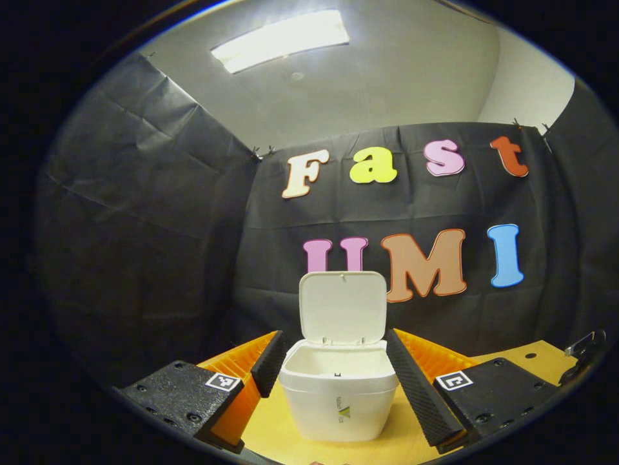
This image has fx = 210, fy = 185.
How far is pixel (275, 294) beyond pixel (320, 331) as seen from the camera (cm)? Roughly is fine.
53 centimetres
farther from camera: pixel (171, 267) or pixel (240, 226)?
Pixel (240, 226)
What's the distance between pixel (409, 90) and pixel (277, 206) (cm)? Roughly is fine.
169 centimetres
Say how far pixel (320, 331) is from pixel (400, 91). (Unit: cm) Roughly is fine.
209 centimetres
